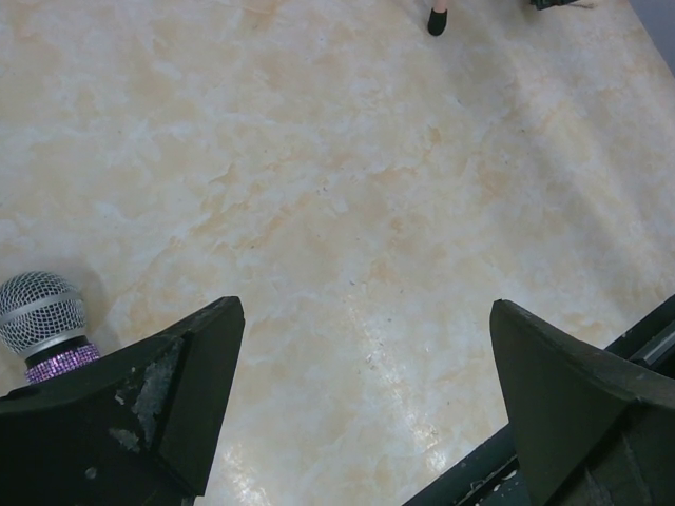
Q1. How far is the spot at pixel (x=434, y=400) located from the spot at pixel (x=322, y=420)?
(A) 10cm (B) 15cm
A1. A

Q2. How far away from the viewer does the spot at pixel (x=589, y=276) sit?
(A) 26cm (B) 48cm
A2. B

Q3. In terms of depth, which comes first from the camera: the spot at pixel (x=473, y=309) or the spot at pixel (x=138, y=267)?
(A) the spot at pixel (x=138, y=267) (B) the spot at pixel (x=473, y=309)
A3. A

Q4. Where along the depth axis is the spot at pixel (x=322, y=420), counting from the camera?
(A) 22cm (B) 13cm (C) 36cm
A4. C

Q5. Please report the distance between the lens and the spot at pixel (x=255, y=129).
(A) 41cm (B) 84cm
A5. A

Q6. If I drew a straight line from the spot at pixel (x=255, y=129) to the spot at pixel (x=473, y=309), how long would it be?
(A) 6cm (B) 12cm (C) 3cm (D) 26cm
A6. D

